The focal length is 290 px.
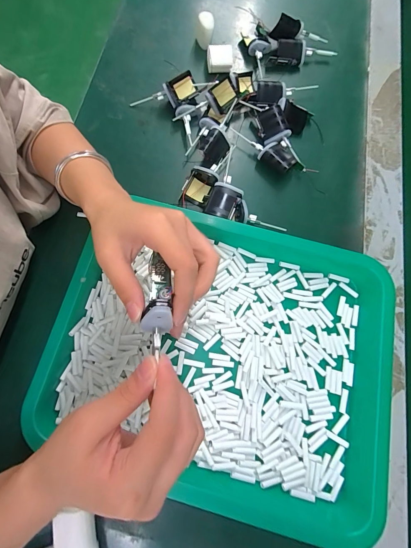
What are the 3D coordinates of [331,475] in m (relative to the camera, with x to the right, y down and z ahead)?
(0.116, 0.186, 0.313)

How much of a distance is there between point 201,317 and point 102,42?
4.983ft

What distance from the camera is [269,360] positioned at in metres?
0.322

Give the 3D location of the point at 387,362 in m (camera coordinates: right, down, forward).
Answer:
(0.189, 0.088, 0.336)

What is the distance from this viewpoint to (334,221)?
367mm

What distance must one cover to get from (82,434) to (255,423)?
0.187 m

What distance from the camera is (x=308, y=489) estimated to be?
1.000ft

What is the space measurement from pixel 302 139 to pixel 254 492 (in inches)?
15.85

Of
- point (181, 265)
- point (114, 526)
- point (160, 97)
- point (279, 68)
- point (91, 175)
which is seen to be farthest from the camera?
point (279, 68)

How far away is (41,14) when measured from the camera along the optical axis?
3.919 ft

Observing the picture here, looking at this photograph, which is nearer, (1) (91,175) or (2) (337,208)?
(1) (91,175)

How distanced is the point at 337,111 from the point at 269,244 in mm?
241

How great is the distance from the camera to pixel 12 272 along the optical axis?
25.4 cm

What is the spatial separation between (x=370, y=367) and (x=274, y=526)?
16.9cm

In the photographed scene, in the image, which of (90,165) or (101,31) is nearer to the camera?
(90,165)

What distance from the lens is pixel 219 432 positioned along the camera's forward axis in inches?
11.93

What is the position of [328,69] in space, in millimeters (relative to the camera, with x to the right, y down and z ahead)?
(187, -315, 419)

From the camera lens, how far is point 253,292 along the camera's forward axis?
0.336 metres

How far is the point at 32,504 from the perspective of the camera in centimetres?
18.4

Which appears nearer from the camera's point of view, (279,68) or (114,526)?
(114,526)

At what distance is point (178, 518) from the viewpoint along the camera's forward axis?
29.7cm

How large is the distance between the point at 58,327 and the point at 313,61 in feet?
1.664

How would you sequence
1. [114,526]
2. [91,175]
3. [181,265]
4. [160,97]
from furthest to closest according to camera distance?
[160,97] > [114,526] > [91,175] > [181,265]
